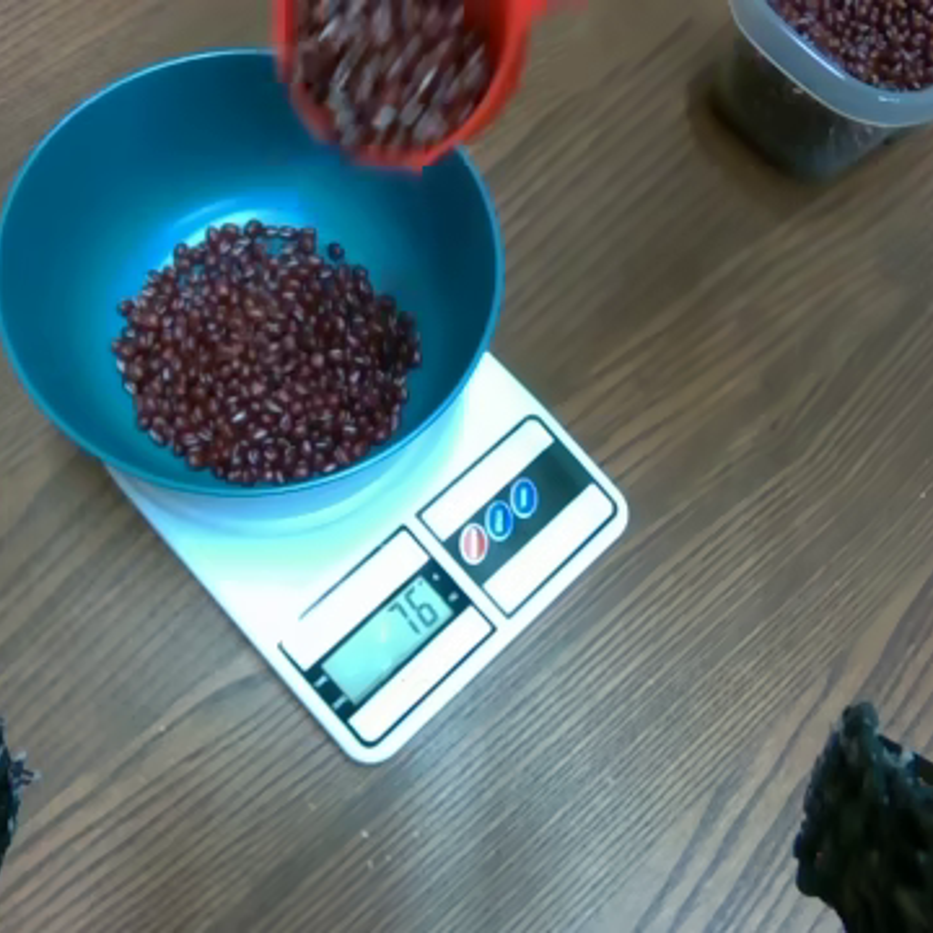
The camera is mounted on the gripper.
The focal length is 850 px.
- whats the distance to the round blue bowl near (x=182, y=154) from the gripper fingers
- 0.293 metres, roughly.
- Is the gripper pointing at the scale near (x=379, y=574) tightly enough, meaning within 0.05 metres? Write 1 for yes and 0 for no.
- 0
- Looking at this photo, what's the depth of the scale near (x=379, y=574)?
- The scale near (x=379, y=574) sits about 0.329 metres away.
- Robot self-check: advance 0.1 metres in gripper direction; still short of the display near (x=408, y=620)? Write 1 for yes and 0 for no.
- 1
- what's the side-to-side gap from the fingers to the display near (x=408, y=620)
- 0.007 metres to the left or so.
